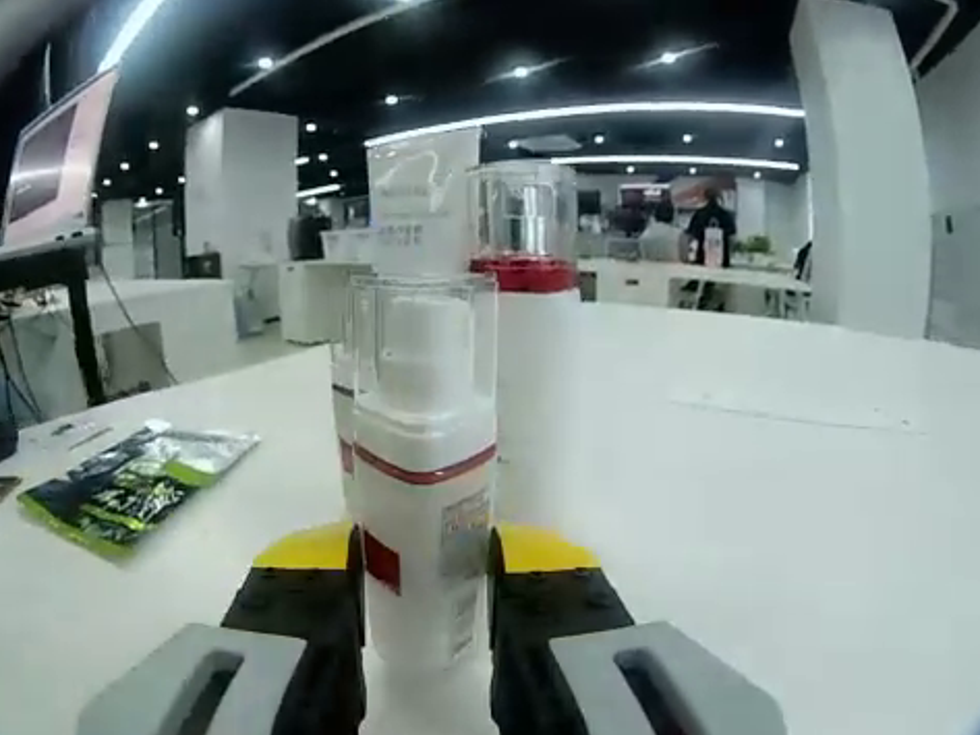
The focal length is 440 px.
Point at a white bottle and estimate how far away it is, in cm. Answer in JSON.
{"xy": [425, 363], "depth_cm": 8.8}
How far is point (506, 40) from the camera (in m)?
3.109
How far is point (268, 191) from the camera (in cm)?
468.4
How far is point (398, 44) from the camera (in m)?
3.271
